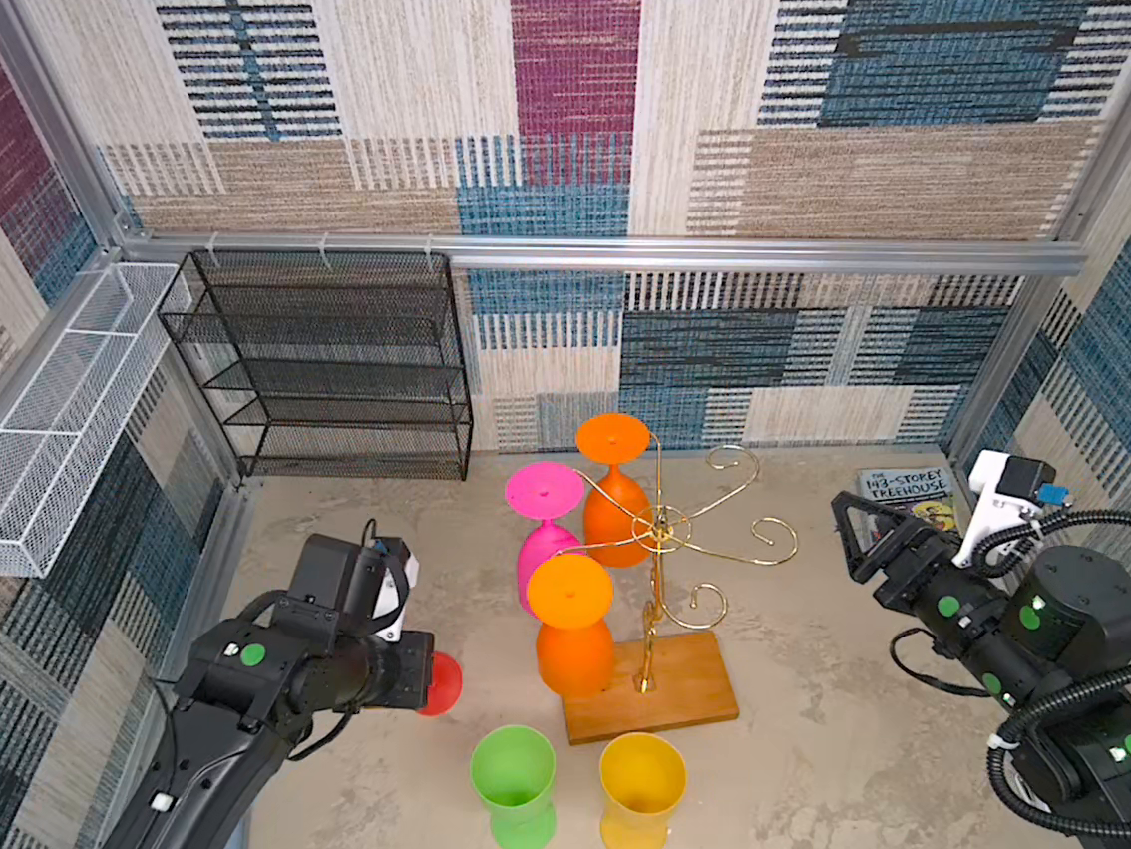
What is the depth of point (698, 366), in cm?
115.5
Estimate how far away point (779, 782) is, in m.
0.893
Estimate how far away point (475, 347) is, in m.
1.119
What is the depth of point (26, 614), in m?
0.794
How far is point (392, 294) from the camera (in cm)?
103.9
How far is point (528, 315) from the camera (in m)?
1.077
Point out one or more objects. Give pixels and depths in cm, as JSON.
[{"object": "yellow plastic wine glass", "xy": [643, 775], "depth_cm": 79.2}, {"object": "green plastic wine glass", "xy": [514, 767], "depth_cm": 79.3}, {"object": "white mesh basket", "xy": [14, 505], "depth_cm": 72.0}, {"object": "black wire shelf", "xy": [316, 365], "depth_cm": 112.5}]
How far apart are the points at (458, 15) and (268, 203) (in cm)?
32.4
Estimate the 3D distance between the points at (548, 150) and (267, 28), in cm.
31.3
